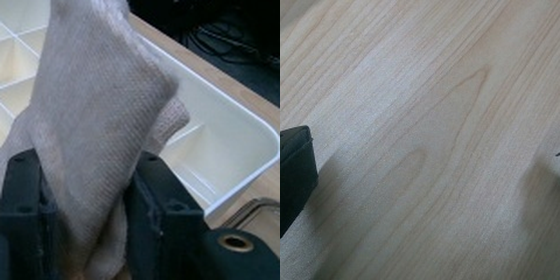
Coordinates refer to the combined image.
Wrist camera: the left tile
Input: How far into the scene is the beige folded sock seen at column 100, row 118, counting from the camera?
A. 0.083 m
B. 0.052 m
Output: A
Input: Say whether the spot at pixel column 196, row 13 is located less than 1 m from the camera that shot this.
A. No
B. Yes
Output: A
